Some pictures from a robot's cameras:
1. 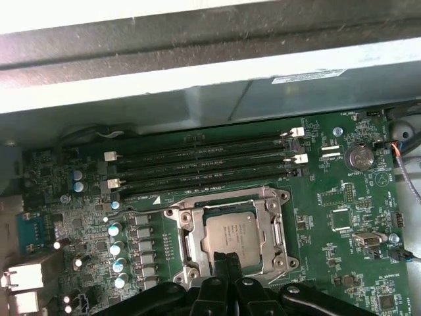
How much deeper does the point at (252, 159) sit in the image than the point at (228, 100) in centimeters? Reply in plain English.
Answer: The point at (252, 159) is farther by 7.6 centimetres.
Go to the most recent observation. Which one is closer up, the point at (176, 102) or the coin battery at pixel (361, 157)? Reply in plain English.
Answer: The nearer one is the point at (176, 102).
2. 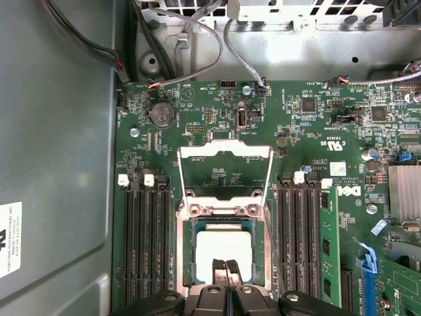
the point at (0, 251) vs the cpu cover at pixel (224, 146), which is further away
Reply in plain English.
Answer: The cpu cover at pixel (224, 146) is more distant.
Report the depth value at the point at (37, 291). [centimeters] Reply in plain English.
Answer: The point at (37, 291) sits about 12.6 centimetres away.
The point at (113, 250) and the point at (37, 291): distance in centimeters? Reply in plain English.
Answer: Just about 8.4 centimetres.
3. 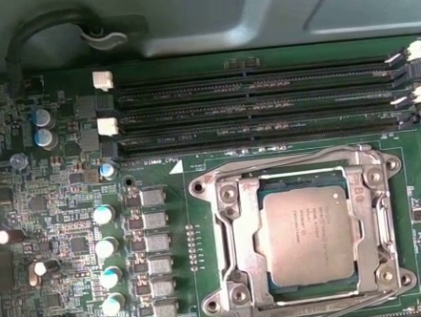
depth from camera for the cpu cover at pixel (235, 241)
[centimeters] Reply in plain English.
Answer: About 16.9 centimetres.
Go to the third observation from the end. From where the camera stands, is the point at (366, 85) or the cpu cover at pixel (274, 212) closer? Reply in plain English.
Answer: The point at (366, 85), by the look of it.
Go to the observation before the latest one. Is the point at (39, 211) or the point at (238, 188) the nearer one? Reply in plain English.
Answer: It looks like the point at (39, 211) is nearer.
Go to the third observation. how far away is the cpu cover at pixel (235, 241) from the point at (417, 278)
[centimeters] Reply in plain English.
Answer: Estimated: 9.1 centimetres.
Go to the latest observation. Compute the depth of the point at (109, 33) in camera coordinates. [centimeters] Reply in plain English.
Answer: Estimated at 16.0 centimetres.
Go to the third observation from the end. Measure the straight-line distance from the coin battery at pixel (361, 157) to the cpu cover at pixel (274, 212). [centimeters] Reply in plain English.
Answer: Somewhere around 8.4 centimetres.
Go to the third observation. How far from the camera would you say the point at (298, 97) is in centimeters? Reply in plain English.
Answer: Looks like 18.2 centimetres.
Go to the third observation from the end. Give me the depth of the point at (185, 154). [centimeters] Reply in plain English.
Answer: Maybe 21.0 centimetres.
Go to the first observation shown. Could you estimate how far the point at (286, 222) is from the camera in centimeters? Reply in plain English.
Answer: Its depth is about 21.3 centimetres.
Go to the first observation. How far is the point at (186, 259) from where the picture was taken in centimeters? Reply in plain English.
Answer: Roughly 20.6 centimetres from the viewpoint.
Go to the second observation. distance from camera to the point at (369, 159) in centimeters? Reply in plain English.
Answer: Close to 20.9 centimetres.
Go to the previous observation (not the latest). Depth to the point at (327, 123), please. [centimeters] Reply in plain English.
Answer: Its depth is about 21.5 centimetres.
